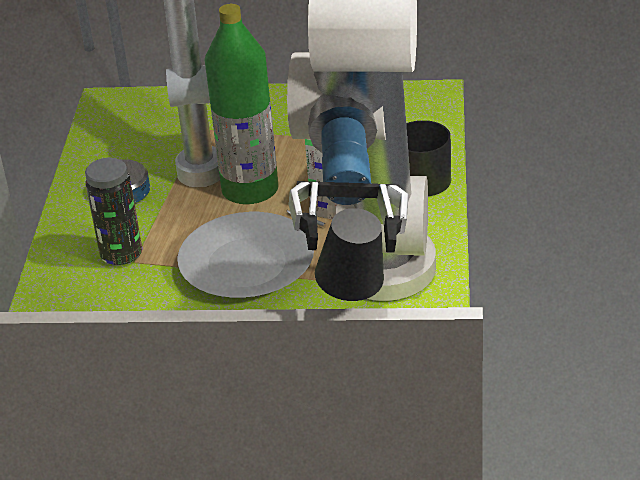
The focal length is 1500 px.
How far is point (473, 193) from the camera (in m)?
3.658
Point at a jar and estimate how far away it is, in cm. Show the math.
Location: (113, 211)
Endpoints: (103, 158), (123, 264)
Size in the image = sqrt((123 - 103)^2 + (264 - 158)^2) = 108 px
True size ≈ 16.0 cm
Depth = focal length * true size / size in the image = 1500 * 16.0 / 108 = 222.2 cm
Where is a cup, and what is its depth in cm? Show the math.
Location: (352, 256)
Endpoints: (349, 209), (349, 300)
Size in the image = 300 - 209 = 91 px
True size ≈ 10.2 cm
Depth = focal length * true size / size in the image = 1500 * 10.2 / 91 = 168.1 cm
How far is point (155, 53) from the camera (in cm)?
427.5
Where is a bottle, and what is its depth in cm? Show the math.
Location: (241, 111)
Endpoints: (211, 107), (269, 100)
Size in the image = sqrt((269 - 211)^2 + (107 - 100)^2) = 58 px
True size ≈ 8.4 cm
Depth = focal length * true size / size in the image = 1500 * 8.4 / 58 = 217.2 cm
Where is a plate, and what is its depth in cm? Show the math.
Location: (244, 255)
Endpoints: (178, 255), (313, 255)
Size in the image = 313 - 178 = 135 px
True size ≈ 19.4 cm
Depth = focal length * true size / size in the image = 1500 * 19.4 / 135 = 215.6 cm
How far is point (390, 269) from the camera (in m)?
2.076
